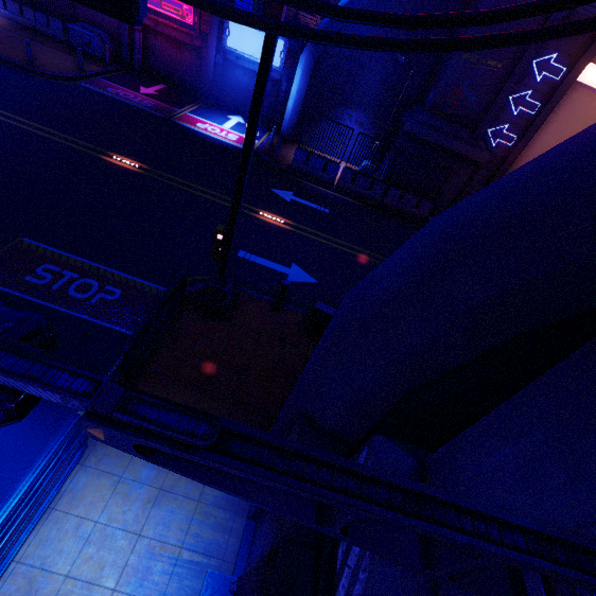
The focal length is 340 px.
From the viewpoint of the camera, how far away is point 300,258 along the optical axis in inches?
501

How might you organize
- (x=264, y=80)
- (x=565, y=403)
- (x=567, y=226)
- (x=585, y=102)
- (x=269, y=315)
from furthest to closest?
(x=585, y=102), (x=269, y=315), (x=264, y=80), (x=567, y=226), (x=565, y=403)

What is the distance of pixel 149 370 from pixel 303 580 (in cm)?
538

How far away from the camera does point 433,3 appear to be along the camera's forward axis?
16382 mm

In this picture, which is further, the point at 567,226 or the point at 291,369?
the point at 291,369

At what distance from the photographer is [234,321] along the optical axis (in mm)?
9231

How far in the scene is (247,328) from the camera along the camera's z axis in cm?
921

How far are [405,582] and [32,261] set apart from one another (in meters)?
10.5

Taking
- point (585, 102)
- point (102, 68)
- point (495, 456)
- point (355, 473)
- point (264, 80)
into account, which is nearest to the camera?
point (355, 473)

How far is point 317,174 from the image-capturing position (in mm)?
18051

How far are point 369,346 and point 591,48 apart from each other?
1835 centimetres

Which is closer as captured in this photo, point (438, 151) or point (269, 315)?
point (269, 315)

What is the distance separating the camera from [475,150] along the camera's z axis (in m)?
16.6

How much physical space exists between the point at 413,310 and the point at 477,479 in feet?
4.84

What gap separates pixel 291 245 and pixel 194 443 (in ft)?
40.2

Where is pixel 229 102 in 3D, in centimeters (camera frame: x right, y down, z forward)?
(-455, -1297, 2286)

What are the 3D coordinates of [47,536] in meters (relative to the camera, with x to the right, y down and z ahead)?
(-3.79, 3.60, 5.03)

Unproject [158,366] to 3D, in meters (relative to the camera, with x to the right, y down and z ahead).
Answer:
(-3.14, 1.55, 7.59)

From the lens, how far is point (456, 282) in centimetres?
297

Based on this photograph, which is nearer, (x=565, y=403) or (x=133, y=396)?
(x=133, y=396)

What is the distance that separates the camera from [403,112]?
711 inches

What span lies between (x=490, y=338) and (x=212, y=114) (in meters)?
22.3

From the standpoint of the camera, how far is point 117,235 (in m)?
10.5
